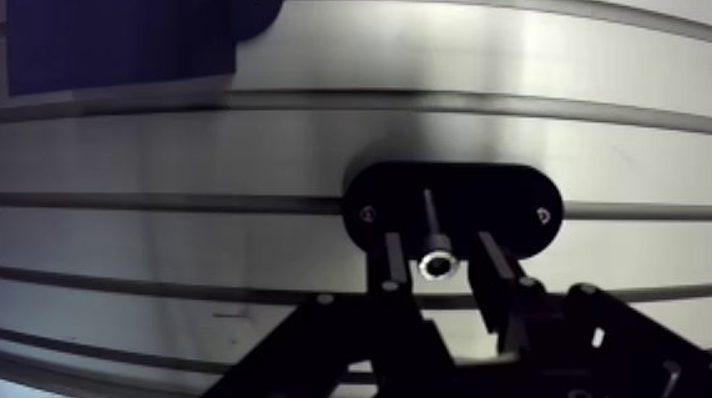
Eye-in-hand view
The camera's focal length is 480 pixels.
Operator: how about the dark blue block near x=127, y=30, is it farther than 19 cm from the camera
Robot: No
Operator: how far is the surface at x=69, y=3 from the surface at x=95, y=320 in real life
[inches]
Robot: Roughly 7.6 in
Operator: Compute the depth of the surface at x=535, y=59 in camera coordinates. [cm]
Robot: Roughly 20.1 cm
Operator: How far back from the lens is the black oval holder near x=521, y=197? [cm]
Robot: Roughly 21.0 cm
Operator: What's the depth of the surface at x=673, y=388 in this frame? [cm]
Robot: Roughly 9.3 cm
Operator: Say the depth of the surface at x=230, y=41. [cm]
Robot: Roughly 19.5 cm
